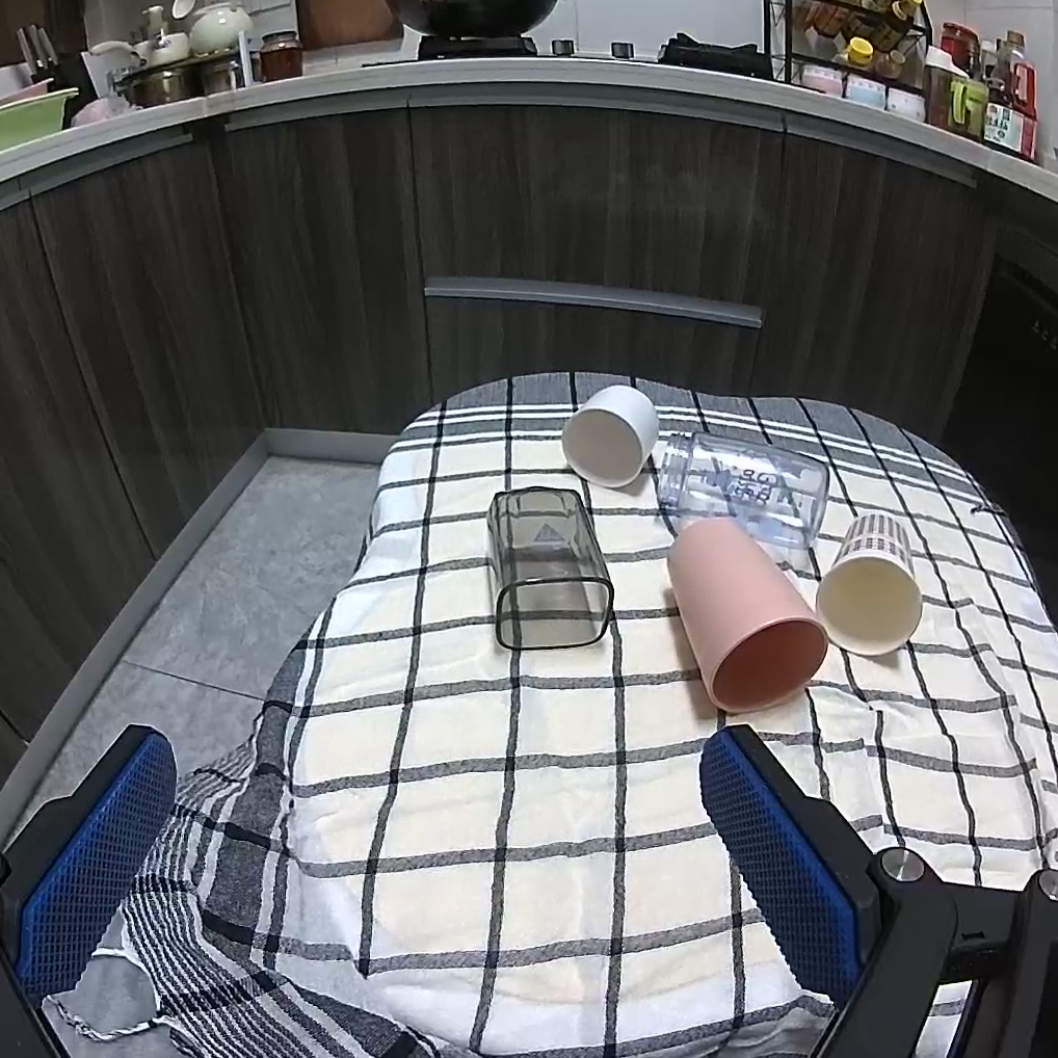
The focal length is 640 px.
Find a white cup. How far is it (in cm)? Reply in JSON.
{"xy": [609, 438], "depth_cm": 46.8}
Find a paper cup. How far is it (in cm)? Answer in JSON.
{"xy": [869, 601], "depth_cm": 33.4}
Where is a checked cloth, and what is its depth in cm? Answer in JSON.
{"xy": [453, 916], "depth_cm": 25.8}
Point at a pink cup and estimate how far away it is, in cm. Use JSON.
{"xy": [759, 615], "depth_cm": 29.5}
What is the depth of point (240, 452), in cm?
129.2
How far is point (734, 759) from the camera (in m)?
0.095
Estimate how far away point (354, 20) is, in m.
1.146
